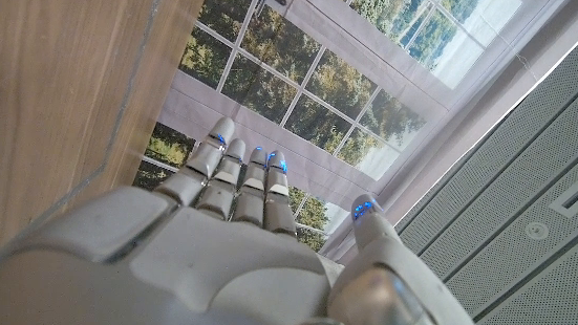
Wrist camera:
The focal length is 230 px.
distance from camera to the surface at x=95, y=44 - 9.5 inches
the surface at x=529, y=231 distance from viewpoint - 42.1 inches
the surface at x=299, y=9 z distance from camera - 22.5 inches
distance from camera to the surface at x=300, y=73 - 25.0 inches
